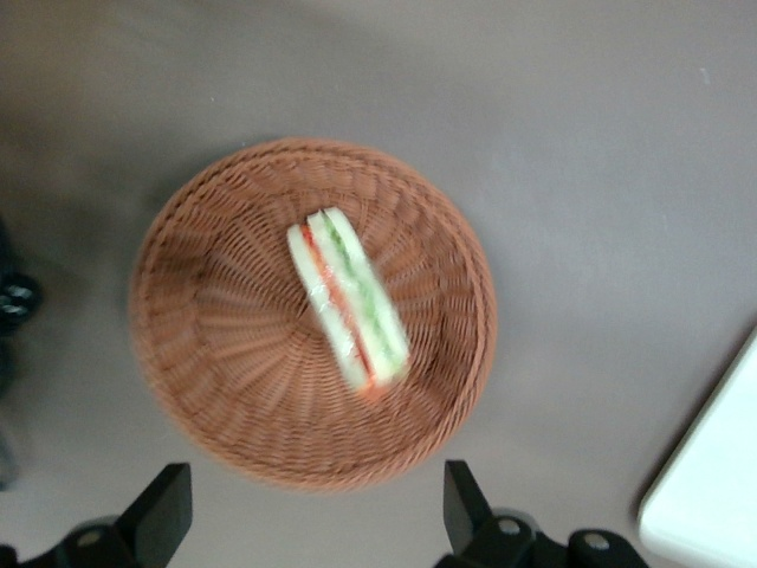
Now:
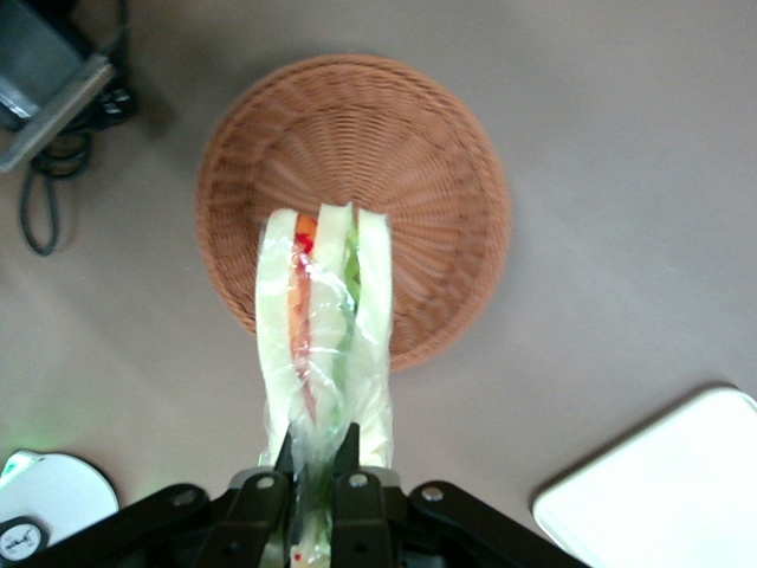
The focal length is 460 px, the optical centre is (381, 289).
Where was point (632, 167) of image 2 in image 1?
[577, 137]
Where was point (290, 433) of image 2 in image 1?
moved
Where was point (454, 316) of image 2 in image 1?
[469, 366]
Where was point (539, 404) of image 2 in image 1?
[595, 413]
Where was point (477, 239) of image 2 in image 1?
[455, 278]
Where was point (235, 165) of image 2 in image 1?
[169, 311]
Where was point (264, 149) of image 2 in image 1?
[192, 282]
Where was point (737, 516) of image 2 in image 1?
out of view
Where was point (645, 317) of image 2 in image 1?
[660, 279]
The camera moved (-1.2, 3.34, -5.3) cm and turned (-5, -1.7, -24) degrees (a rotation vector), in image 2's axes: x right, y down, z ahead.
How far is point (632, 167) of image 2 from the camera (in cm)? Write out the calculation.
Match in image 1: (577, 137)
Lens distortion: small
With the camera's turn undone = (577, 137) rotated by (5, 1.7, 24) degrees = (654, 191)
Shift in y = 191 - 167 = 24 px
Pixels from centre = 191 - 289 = -98 px
Depth = (focal length × move down - pixels from centre × move ahead) / shift = (460 × 3.34 - (-98) × (-5.3)) / 24 = (1536.4 - 519.4) / 24 = 1017 / 24 = 42.4 cm
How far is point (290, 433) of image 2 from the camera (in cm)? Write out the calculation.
Match in image 1: it moved, so can't triangulate
Estimated depth ≈ 15.3 cm
